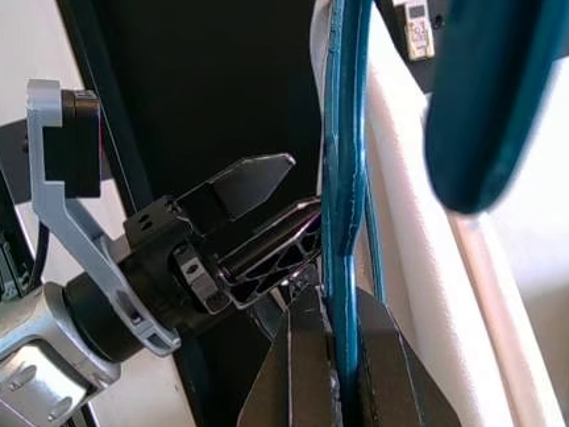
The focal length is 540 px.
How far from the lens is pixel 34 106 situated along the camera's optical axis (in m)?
0.206

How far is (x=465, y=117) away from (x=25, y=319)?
0.221 meters

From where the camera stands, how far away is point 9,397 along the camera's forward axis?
0.236 m

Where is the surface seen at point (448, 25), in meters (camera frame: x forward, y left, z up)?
(0.093, -0.028, 0.033)

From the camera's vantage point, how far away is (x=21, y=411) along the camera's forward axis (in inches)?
9.47

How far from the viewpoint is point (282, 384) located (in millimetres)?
73

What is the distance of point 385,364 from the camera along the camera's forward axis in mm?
75

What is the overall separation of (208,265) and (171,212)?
31mm

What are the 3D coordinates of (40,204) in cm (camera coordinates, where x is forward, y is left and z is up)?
(21.8, 10.0, 0.4)

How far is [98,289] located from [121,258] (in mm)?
19

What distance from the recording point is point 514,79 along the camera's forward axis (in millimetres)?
76

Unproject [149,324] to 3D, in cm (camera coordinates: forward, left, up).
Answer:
(24.4, 6.2, -5.1)

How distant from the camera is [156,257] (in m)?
0.240

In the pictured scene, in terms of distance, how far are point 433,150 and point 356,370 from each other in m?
0.039

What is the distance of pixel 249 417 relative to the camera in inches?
2.71

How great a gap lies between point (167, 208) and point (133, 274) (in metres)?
0.035

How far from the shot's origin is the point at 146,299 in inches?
9.58

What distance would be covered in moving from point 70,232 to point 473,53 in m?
0.190
